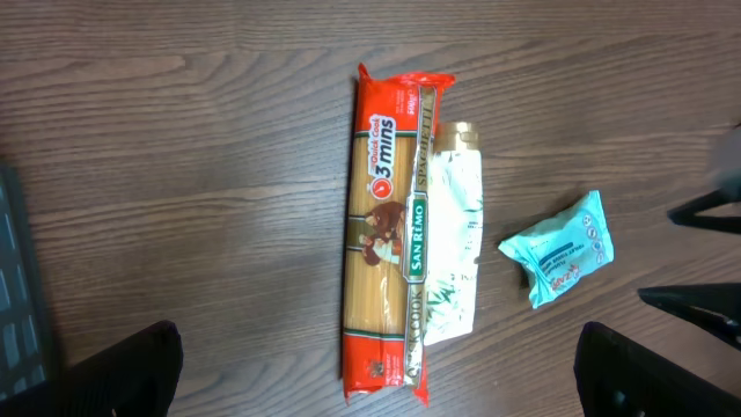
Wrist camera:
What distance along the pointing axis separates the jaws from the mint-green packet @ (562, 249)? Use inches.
10.5in
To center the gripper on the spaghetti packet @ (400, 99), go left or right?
Right
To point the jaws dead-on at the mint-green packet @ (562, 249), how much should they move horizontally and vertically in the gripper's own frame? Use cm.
Right: 20.1cm, down: 14.0cm
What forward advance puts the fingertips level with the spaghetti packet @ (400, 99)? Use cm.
27.3cm
